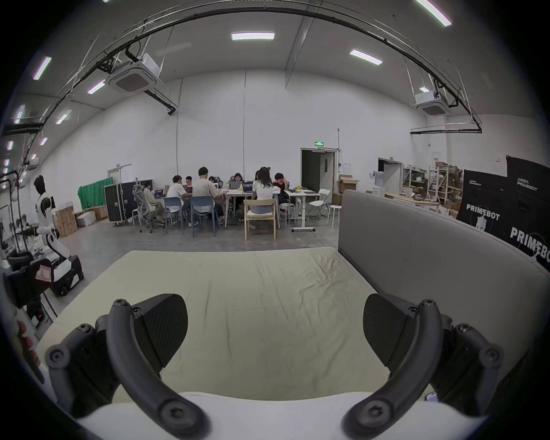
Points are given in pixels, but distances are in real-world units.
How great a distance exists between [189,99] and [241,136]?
9.080ft

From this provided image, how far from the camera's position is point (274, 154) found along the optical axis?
5.63m

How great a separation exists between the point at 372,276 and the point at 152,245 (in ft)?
11.07

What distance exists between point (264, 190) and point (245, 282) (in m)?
2.05

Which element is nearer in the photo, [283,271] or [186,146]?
[283,271]

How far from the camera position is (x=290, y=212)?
14.793ft

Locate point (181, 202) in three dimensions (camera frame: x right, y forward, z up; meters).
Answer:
(-1.962, 3.071, 0.368)

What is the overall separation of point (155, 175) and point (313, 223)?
6.15 metres

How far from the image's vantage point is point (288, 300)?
0.78 m

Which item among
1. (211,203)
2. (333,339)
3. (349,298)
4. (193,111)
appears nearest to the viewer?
(333,339)

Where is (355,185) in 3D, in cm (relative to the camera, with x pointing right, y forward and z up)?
(307.0, 565.0, 133.2)

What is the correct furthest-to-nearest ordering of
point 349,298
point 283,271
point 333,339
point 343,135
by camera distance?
point 343,135, point 283,271, point 349,298, point 333,339

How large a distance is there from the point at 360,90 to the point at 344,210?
7.73 m

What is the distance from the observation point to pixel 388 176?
7.15 metres

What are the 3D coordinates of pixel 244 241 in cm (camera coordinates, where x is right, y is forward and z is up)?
(-52.9, 282.3, -37.3)

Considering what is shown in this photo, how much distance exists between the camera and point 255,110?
508.7 cm

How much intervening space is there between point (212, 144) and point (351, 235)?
5775 mm

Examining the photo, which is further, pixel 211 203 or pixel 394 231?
pixel 211 203

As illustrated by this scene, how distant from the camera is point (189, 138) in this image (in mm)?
5056

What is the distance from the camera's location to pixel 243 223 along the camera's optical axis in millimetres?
3914

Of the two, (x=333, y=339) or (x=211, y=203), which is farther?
(x=211, y=203)

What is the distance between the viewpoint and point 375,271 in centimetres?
79.6

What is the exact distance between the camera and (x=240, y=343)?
523 millimetres
